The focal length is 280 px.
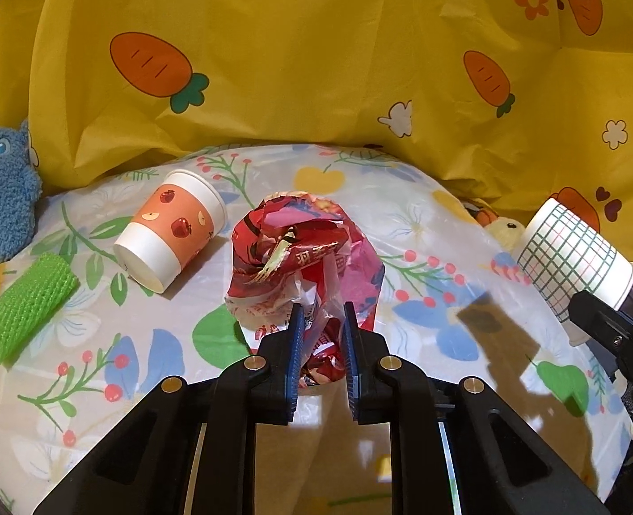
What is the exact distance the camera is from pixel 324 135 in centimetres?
35.8

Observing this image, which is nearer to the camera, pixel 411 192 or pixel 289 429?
pixel 289 429

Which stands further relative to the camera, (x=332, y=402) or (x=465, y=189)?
(x=465, y=189)

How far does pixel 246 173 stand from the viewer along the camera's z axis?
1.026ft

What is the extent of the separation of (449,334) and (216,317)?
17.7cm

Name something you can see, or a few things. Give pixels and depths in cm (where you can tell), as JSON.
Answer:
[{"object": "blue plush toy", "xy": [0, 202]}, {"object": "apple-print paper cup", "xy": [170, 228], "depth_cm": 17.0}, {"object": "crumpled red wrapper", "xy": [301, 265], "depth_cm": 10.5}, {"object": "yellow carrot-print curtain", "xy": [326, 50], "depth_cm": 24.8}, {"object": "green mesh sleeve", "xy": [27, 309]}]

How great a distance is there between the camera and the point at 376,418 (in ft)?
0.227

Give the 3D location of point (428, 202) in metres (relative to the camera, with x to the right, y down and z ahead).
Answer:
(0.138, -0.067, 0.311)

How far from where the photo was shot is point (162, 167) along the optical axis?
308 millimetres

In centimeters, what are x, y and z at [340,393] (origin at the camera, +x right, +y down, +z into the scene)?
(1.4, 8.3, 15.1)

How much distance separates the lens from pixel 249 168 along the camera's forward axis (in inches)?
12.46

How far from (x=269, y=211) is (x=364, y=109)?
0.914ft

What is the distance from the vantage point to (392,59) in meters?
0.253

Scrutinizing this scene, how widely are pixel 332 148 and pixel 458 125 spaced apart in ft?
0.860

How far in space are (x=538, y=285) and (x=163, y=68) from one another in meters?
0.457

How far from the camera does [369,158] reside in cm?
37.5

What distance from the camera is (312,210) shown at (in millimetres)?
116
